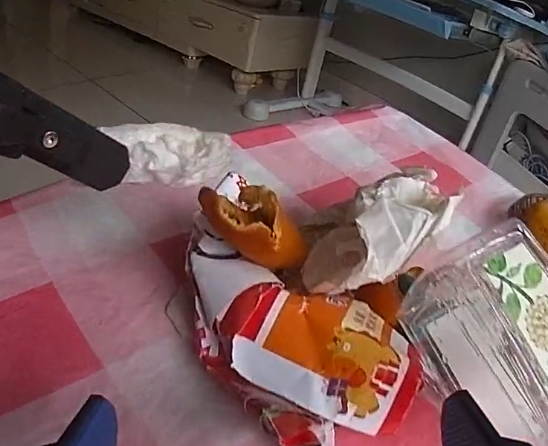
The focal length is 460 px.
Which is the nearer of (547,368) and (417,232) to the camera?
(547,368)

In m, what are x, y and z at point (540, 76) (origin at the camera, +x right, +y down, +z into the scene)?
(0.649, -0.381, 0.953)

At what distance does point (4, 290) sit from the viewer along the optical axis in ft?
0.607

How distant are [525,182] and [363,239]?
3.545ft

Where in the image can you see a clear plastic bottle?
(517,345)

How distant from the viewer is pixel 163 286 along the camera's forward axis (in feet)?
0.695

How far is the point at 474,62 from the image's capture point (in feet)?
4.119

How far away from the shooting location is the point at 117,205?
253mm

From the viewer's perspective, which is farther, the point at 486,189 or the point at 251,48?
the point at 251,48

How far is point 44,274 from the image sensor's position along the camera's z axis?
0.199m

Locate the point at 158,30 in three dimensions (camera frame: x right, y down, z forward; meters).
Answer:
(-0.482, -0.821, 1.769)

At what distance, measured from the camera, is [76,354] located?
0.170 m

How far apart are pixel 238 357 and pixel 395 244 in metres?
0.073

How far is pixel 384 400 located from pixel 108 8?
2.351 meters

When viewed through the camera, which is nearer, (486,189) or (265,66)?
(486,189)

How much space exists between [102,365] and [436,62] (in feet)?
4.736

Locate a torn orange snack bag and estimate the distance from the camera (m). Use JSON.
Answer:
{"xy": [316, 353], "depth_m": 0.171}

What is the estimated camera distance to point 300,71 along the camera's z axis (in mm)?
1601

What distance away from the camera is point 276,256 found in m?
0.179
